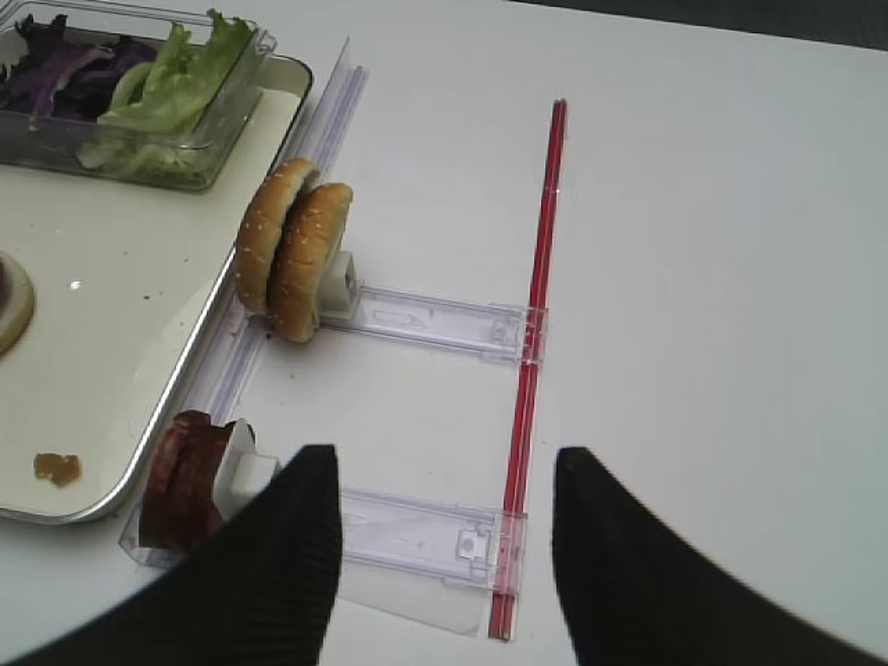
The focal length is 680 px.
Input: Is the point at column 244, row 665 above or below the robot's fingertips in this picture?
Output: Below
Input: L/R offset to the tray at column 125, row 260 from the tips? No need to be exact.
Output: Left 198 mm
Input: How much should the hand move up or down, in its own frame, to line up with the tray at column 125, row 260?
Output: Down 52 mm
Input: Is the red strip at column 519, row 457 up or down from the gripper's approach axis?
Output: Down
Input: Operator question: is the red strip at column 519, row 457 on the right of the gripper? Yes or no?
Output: Yes
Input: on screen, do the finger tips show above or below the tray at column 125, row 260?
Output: Below
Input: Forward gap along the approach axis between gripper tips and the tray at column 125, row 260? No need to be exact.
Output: 309 mm
